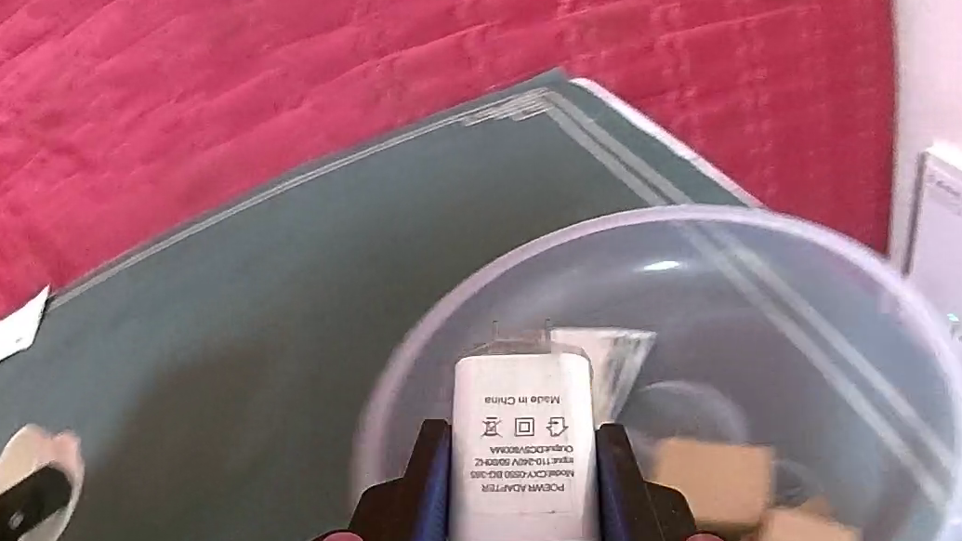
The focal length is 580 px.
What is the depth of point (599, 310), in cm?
26.7
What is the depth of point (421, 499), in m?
0.091
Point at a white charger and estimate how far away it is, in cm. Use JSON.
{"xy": [525, 500], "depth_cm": 10.6}
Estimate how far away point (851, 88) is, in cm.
65.1
